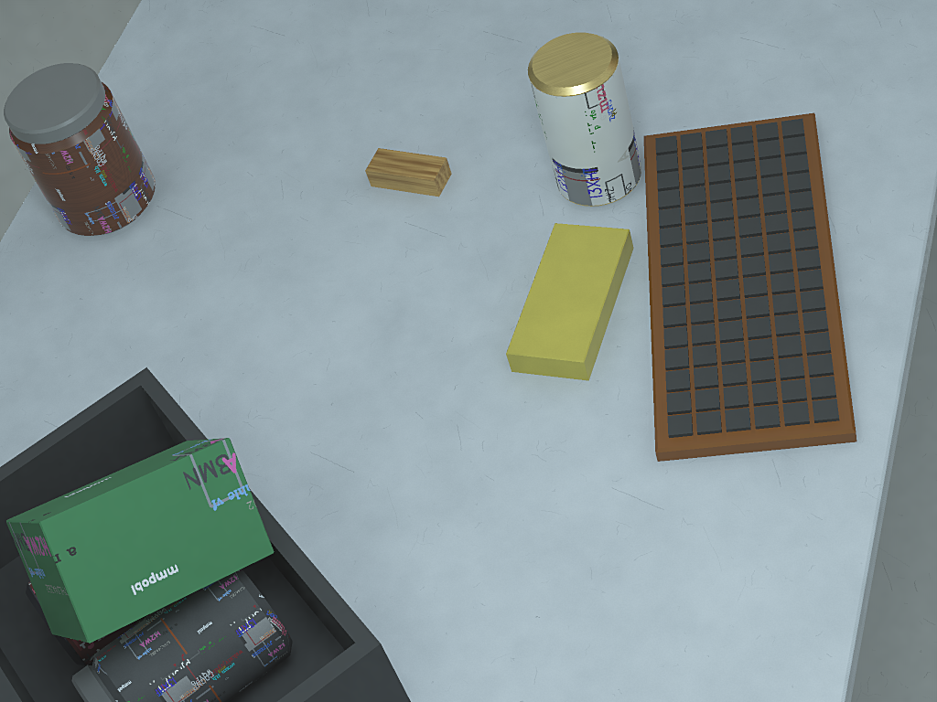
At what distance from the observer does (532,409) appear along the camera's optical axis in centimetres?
121.0

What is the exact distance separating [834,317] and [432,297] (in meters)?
0.299

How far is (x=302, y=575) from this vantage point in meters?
1.072

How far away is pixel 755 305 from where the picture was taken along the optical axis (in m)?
1.202

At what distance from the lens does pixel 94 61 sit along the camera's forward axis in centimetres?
259.0

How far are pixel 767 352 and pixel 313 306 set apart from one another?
1.155 ft

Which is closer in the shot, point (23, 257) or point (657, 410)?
point (657, 410)

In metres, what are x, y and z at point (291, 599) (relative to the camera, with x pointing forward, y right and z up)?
(1.150, -0.117, -0.164)

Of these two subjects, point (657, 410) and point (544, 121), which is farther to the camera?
point (544, 121)

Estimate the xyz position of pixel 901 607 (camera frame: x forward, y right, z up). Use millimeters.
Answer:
(1730, 430, -255)

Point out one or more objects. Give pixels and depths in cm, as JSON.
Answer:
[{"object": "can", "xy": [586, 118], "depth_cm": 124.6}, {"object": "block", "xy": [408, 172], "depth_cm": 136.1}]

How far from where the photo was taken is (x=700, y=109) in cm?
136.1

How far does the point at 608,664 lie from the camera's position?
107.1 cm

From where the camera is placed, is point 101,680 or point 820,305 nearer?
point 101,680

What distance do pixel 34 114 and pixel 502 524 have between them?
504 mm

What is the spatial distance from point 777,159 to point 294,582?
1.559 feet

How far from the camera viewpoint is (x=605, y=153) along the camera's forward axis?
1275mm

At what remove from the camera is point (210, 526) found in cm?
105.4
